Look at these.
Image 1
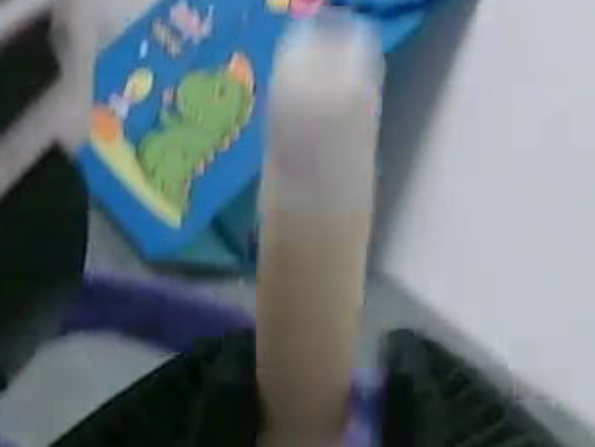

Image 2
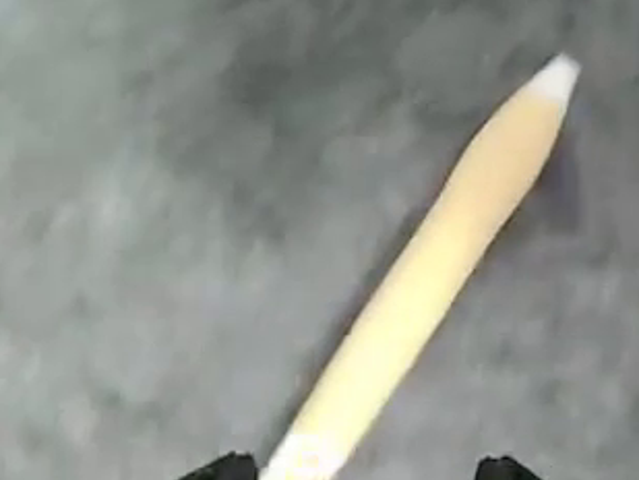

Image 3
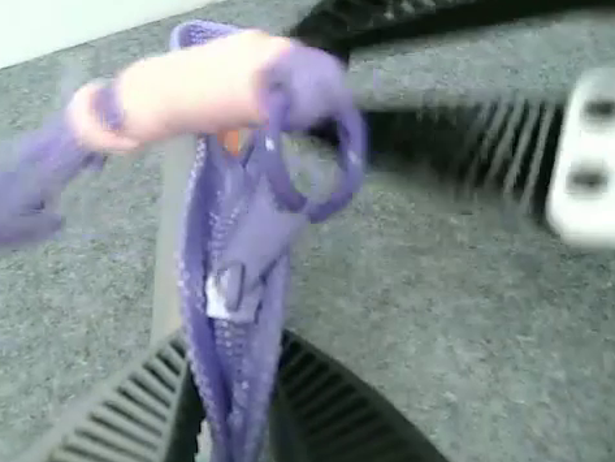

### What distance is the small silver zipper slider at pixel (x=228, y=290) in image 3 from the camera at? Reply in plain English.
Approximately 0.100 metres.

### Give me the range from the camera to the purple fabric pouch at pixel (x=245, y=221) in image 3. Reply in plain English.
Depth: 0.102 metres.

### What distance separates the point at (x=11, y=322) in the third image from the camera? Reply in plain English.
0.291 metres, roughly.

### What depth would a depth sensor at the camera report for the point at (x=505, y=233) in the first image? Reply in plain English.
0.496 metres from the camera.

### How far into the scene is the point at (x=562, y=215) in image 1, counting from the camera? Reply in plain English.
Maybe 0.469 metres.

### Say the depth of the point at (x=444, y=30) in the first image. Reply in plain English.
Its depth is about 0.498 metres.

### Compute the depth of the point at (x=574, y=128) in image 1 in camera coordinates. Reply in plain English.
It's 0.454 metres away.

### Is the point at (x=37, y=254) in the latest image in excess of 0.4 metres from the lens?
nope

